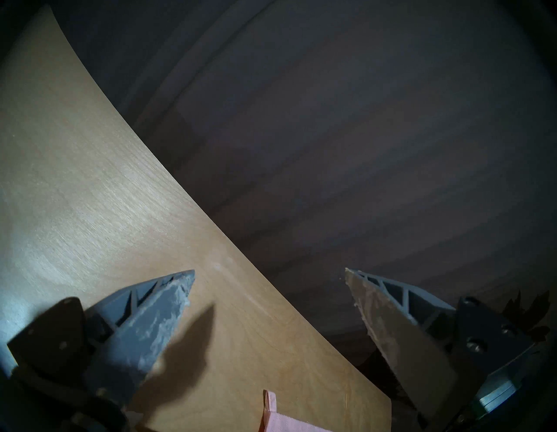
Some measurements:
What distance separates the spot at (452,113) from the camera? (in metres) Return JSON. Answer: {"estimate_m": 0.550}
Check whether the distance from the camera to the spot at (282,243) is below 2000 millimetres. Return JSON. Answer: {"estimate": true}
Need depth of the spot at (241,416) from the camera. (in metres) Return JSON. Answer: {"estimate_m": 0.185}
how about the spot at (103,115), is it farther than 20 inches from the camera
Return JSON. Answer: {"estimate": false}
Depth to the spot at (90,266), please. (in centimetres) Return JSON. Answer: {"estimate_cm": 14.6}
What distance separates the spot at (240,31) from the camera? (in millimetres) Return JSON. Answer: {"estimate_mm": 568}
